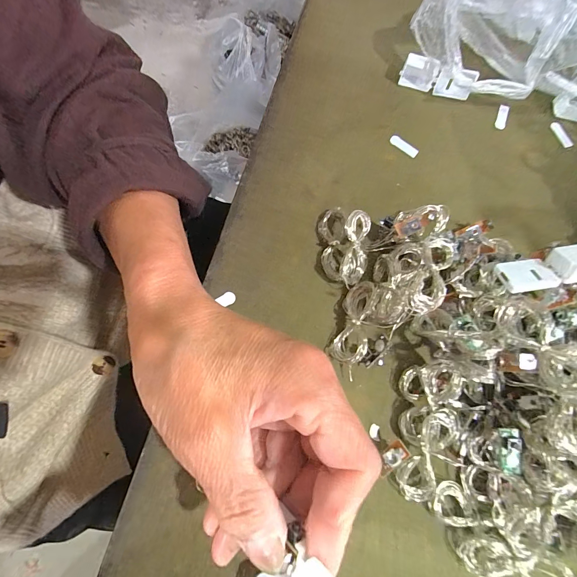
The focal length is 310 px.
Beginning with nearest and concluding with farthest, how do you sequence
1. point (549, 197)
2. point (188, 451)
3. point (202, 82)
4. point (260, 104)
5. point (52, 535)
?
point (188, 451) → point (549, 197) → point (52, 535) → point (260, 104) → point (202, 82)

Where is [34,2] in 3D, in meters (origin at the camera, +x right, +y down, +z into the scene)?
(-0.145, -0.163, 0.178)

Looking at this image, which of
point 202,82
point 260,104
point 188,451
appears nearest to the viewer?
point 188,451

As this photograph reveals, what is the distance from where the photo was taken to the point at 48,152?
203 mm

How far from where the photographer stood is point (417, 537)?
0.172m

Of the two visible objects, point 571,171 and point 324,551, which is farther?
point 571,171

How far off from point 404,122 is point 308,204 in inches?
4.06

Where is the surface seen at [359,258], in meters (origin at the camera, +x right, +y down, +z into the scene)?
(0.045, -0.019, 0.199)

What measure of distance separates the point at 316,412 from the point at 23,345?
9.76 inches

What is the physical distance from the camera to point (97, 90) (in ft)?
0.663

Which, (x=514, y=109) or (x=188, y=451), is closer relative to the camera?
(x=188, y=451)

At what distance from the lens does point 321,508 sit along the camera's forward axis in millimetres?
120

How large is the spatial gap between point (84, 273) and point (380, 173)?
0.866 ft

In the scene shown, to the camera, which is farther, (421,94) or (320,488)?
(421,94)

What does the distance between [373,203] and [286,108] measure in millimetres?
101

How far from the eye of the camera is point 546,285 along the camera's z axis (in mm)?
167

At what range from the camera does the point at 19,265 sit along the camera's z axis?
244 millimetres

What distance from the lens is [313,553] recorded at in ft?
0.385

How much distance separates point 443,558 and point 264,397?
0.481ft

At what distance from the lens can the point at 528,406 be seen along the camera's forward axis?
0.580 ft

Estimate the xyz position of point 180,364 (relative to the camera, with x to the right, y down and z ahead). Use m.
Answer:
(-0.042, 0.029, 0.121)

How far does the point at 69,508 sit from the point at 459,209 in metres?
0.426

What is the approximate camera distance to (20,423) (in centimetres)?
27.7
